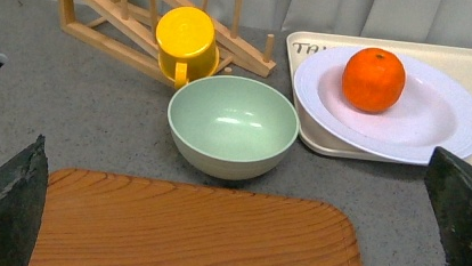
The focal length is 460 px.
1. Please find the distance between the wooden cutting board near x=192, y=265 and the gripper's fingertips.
31.4 cm
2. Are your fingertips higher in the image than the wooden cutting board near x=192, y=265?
yes
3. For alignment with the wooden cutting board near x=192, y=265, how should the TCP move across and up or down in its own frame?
left: 0.9 cm, down: 26.2 cm
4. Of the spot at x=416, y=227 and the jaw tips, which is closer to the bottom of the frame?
the spot at x=416, y=227
